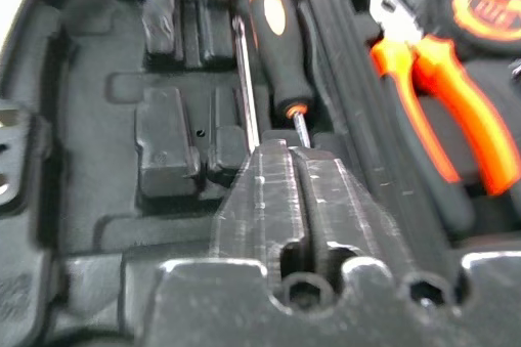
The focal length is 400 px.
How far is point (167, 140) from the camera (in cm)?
15.5
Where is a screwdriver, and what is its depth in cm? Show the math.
Pixel: (277, 31)
Edges: (264, 68), (303, 59)
Size in the image = √((303 - 264)² + (68 - 59)²) = 40 px
Actual size ≈ 1.9 cm
Distance from the camera = focal length × actual size / size in the image = 400 × 1.9 / 40 = 19.0 cm
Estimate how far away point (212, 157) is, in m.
0.153
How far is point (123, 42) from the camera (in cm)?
19.4
